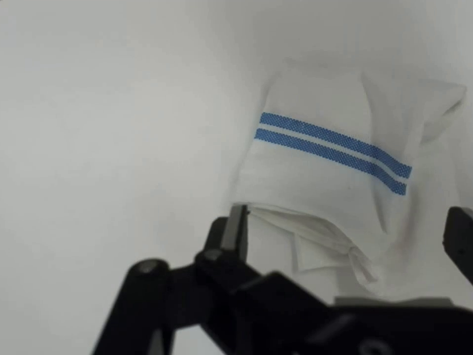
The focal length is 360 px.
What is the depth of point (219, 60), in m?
0.341
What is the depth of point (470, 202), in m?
0.327
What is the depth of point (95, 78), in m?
0.359
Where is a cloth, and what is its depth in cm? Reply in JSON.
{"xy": [349, 119], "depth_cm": 33.2}
